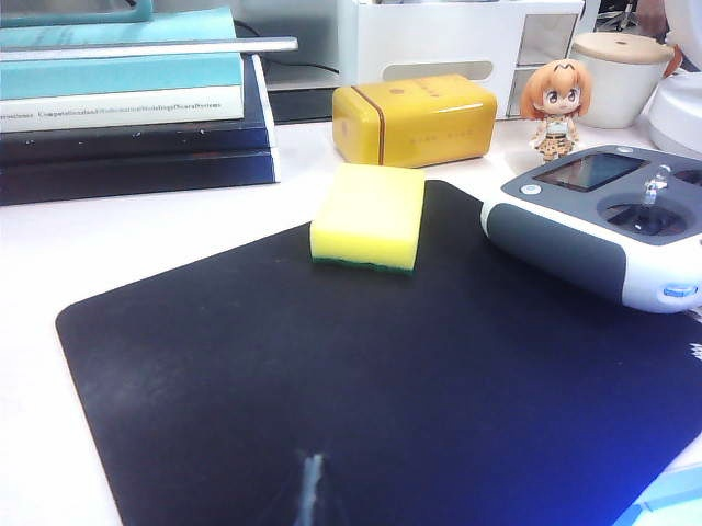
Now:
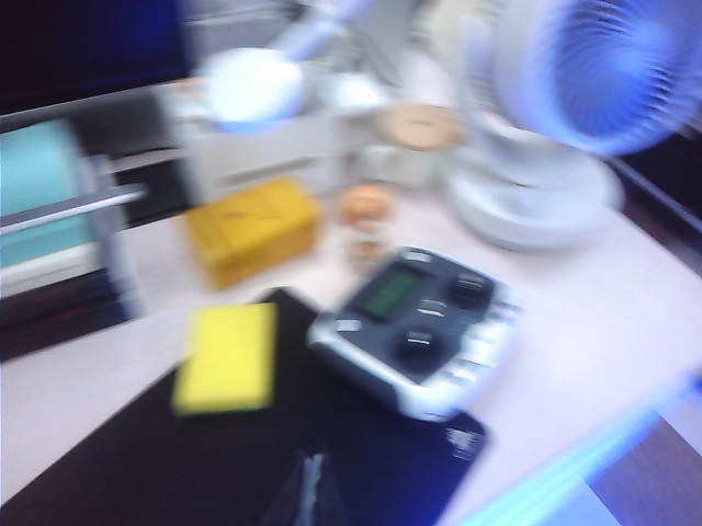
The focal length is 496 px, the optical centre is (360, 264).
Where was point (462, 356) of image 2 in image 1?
out of view
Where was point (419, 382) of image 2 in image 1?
[660, 246]
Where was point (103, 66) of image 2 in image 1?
out of view
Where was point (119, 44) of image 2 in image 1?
out of view
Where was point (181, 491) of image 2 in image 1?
[298, 334]
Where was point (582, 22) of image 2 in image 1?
out of view
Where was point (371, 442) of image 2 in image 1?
[564, 334]
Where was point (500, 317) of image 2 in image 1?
out of view
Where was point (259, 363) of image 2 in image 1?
[415, 216]
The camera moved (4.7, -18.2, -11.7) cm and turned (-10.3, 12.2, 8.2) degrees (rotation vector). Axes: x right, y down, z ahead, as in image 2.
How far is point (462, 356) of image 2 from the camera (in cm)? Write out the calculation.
In image 1: out of view, so can't triangulate
Estimated depth ~ 43.4 cm
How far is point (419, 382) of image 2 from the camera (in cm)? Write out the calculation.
In image 1: (660, 246)
Lens distortion: small
With the camera's turn undone = (660, 246) rotated by (10.3, -12.2, -8.2) degrees = (526, 128)
Disparity in y = 128 - 382 = -254 px
Pixels from centre = 128 - 264 = -136 px
Depth = (focal length * move down - pixels from centre * move ahead) / disparity = (496 * (-18.2) - (-136) * (-11.7)) / (-254) = (-9027.2 - 1591.2) / (-254) = -10618.4 / (-254) = 41.8 cm
